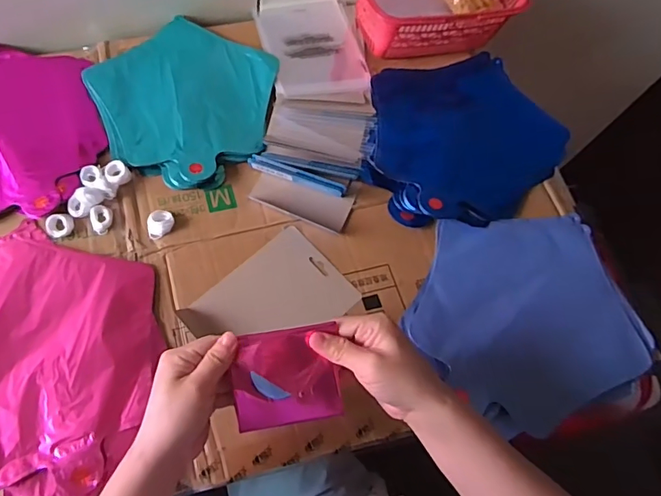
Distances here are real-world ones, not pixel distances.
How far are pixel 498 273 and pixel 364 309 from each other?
0.523 feet

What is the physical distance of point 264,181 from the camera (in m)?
0.56

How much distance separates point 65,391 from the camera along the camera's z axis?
0.43m

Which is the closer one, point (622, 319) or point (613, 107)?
point (622, 319)

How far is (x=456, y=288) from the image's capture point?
1.846ft

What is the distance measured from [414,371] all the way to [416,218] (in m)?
0.24

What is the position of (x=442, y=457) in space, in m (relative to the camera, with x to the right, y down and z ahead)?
(0.090, 0.173, 0.413)

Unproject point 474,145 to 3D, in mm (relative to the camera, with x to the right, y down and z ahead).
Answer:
(176, -129, 650)

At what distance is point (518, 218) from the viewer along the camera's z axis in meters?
0.62

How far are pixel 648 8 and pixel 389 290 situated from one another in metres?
1.09

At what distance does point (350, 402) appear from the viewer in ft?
1.61

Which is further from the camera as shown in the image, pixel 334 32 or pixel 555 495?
pixel 334 32

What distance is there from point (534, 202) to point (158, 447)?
1.707 feet

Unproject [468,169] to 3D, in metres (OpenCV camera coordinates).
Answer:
(0.163, -0.094, 0.627)

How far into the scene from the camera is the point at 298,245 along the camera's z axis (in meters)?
0.55

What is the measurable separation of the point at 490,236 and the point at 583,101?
101.3 cm

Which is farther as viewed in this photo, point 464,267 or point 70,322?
point 464,267

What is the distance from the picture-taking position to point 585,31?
1.33 meters

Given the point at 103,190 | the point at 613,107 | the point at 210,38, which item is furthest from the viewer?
the point at 613,107

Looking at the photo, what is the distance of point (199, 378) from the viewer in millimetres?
358

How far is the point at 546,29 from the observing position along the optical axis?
137.7 centimetres

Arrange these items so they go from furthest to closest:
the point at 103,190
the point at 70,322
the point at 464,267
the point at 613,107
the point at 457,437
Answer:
the point at 613,107 > the point at 464,267 > the point at 103,190 > the point at 70,322 > the point at 457,437

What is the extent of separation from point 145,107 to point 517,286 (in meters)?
0.49
